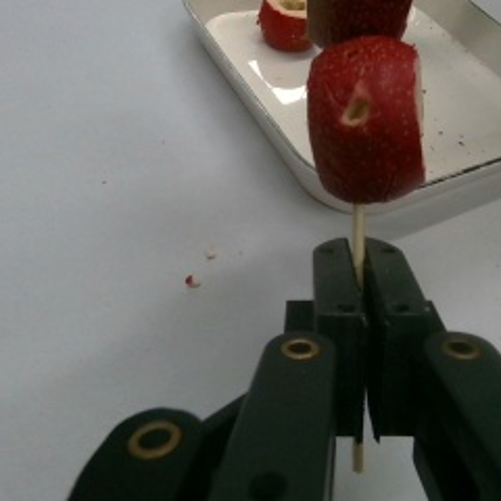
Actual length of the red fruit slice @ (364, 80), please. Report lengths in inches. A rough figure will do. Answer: 1 inch.
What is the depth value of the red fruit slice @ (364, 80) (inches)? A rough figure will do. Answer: 3 inches.
